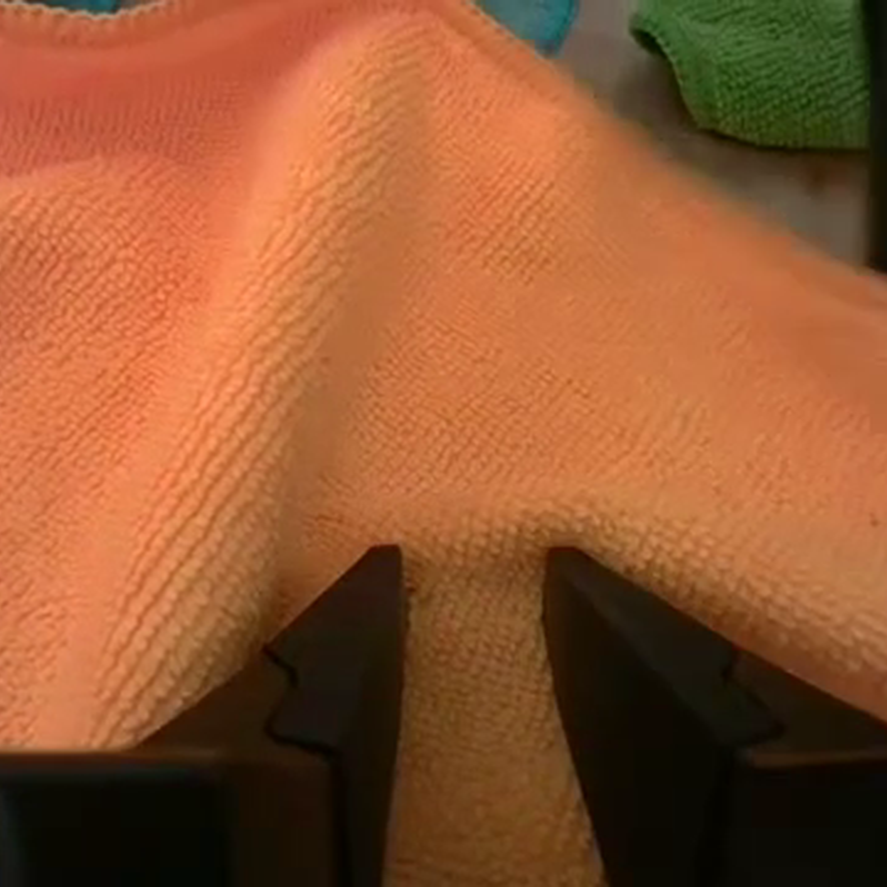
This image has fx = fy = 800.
To align with the gripper, the cloth at (767, 52) must be shifted in the image frame to the left.
Which way the cloth at (767, 52) moves to reach the orange towel at (163, 299), left or right in the image: left.
the on-screen vertical direction for getting the orange towel at (163, 299) to the cloth at (767, 52) is up
